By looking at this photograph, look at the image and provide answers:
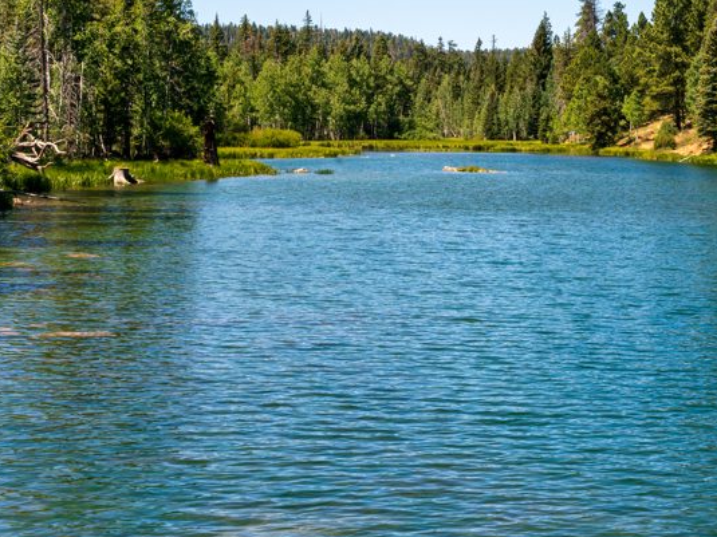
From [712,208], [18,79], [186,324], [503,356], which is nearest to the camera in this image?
[503,356]

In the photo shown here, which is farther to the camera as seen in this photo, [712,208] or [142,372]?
[712,208]

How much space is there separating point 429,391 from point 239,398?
3.49 meters

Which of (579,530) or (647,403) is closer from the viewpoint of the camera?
(579,530)

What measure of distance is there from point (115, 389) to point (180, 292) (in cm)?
1179

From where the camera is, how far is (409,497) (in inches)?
566

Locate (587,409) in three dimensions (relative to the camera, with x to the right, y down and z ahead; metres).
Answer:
(4.08, 2.50, 18.78)

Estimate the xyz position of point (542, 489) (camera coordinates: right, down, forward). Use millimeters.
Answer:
(2531, 3015, 14636)

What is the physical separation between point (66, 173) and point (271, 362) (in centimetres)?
5743

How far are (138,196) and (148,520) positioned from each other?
192ft

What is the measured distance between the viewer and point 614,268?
3726 centimetres

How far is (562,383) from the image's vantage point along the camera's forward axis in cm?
2065

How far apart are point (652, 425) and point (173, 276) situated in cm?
2115

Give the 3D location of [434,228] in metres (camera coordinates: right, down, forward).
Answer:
(3.81, -1.99, 52.19)

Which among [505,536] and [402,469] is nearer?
[505,536]

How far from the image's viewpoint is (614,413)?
60.8 feet

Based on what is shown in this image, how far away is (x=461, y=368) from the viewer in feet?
72.2

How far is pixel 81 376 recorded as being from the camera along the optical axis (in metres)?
21.9

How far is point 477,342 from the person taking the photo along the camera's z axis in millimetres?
24691

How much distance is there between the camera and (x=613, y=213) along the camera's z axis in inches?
2368

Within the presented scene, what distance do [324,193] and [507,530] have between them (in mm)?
64224

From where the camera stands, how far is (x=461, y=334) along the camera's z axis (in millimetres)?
25657

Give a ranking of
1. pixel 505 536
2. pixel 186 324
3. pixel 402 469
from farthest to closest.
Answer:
pixel 186 324 → pixel 402 469 → pixel 505 536
